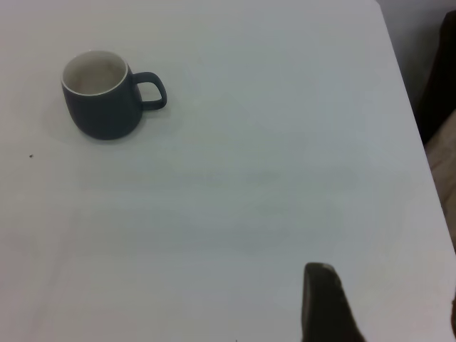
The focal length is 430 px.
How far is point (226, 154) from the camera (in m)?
0.566
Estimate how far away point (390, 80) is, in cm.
63.4
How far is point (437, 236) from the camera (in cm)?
50.5
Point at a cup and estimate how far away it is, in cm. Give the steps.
Position in the image: (105, 103)
Edge pixels: (81, 54), (136, 125)
Size in the image = sqrt((136 - 81)^2 + (125 - 54)^2) = 90 px
Real size ≈ 11.0 cm
Depth = focal length * real size / size in the image = 430 * 11.0 / 90 = 52.6 cm
